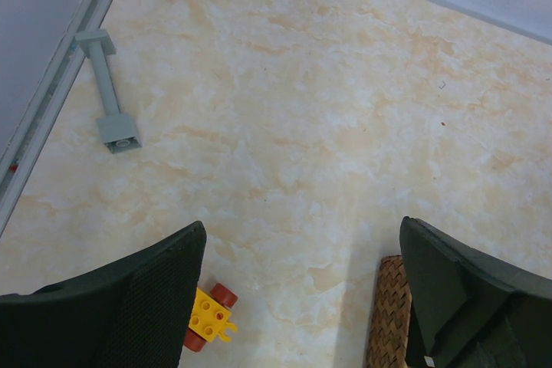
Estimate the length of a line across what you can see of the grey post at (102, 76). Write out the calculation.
Actual span ≈ 13.8 cm
Edge pixels: (90, 31), (123, 150)
Span in the image = sqrt((123 - 90)^2 + (150 - 31)^2) = 123 px
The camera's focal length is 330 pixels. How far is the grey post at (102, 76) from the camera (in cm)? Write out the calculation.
Distance = focal length * actual span / span in the image = 330 * 13.8 / 123 = 37.0 cm
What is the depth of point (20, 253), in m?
0.32
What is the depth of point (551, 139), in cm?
51.4
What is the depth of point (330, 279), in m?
0.38
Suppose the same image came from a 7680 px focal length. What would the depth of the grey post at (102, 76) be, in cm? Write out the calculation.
Distance = focal length * actual span / span in the image = 7680 * 13.8 / 123 = 861.7 cm
